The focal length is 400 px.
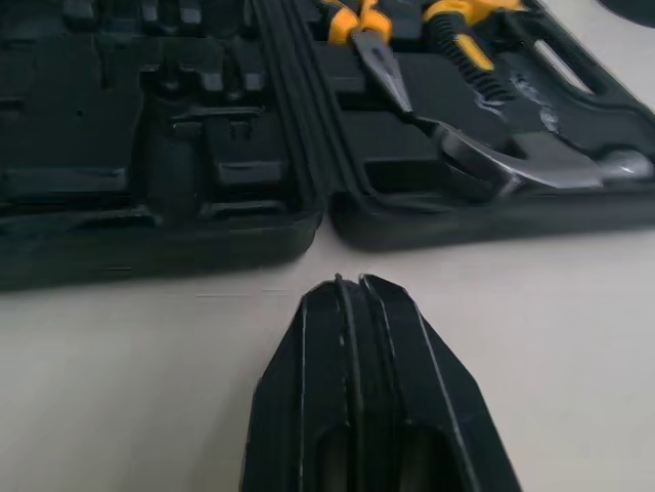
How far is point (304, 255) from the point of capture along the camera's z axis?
147 mm

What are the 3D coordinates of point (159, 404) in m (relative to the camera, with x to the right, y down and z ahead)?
(-0.047, 0.043, 0.111)

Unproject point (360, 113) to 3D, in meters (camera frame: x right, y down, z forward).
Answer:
(0.014, -0.060, 0.179)

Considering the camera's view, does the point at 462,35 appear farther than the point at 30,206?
Yes

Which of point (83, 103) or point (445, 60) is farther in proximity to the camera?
point (445, 60)

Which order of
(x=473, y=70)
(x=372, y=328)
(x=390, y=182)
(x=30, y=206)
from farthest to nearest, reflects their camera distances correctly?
(x=473, y=70)
(x=390, y=182)
(x=30, y=206)
(x=372, y=328)

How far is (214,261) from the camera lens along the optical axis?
0.429 feet

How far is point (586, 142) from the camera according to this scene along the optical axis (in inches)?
7.91

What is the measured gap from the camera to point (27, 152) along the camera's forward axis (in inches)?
5.36

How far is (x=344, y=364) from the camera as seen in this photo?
63 mm

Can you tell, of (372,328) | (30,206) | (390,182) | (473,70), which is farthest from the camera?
(473,70)

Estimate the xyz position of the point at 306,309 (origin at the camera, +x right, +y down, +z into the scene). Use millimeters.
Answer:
(-4, 11, 75)

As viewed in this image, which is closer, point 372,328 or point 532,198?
point 372,328

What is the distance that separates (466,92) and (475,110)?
0.014 meters

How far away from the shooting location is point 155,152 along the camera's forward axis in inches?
6.11

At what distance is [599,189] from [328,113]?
0.405 ft

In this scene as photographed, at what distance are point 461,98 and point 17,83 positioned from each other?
0.639 feet

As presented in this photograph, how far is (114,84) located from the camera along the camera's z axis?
6.44 inches

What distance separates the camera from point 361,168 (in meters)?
0.153

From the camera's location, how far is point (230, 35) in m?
0.203

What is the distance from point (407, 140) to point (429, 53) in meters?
0.095

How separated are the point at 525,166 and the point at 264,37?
0.448 ft

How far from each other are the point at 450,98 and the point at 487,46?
0.076 m
